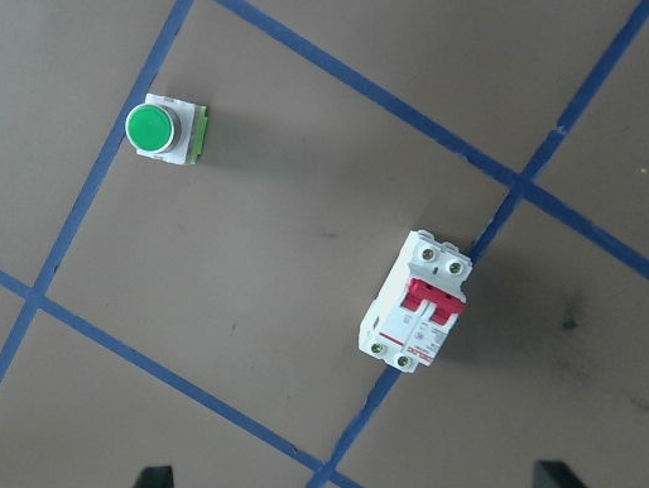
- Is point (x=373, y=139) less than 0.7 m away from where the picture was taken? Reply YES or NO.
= YES
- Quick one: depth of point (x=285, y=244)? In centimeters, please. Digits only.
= 38.9
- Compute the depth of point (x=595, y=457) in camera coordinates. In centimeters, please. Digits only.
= 40.3
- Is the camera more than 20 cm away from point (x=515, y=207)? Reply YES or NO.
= YES
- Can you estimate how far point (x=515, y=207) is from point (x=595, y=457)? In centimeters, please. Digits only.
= 18.4
